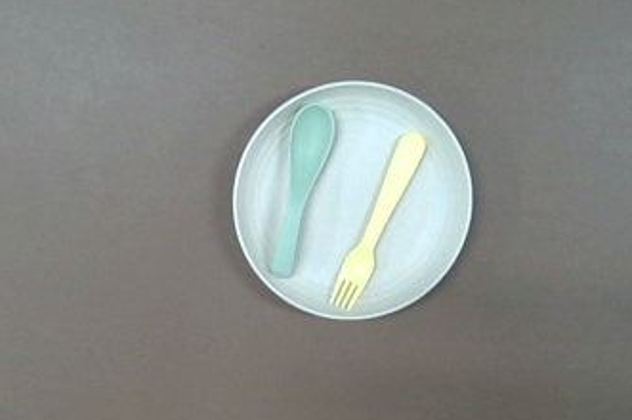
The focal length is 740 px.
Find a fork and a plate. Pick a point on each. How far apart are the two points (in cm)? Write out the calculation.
Fork: pixel (354, 275), depth: about 64.4 cm
Plate: pixel (426, 231), depth: about 64.1 cm
Difference across the image: about 7.3 cm
Depth difference = 64.4 - 64.1 = 0.3 cm
Distance = sqrt(difference across the image^2 + depth difference^2) = sqrt(7.3^2 + 0.3^2) = 7.3 cm
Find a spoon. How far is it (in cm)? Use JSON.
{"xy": [312, 132], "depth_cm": 62.2}
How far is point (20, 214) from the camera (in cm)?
66.0
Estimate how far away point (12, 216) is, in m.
0.66
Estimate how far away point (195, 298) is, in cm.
66.5
